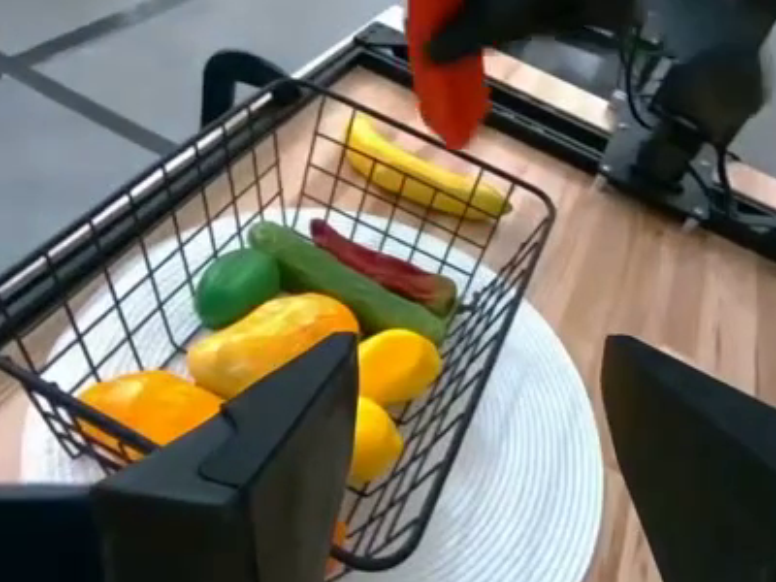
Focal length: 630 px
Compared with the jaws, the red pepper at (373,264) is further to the left in the image.
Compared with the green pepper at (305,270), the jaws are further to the right in the image.
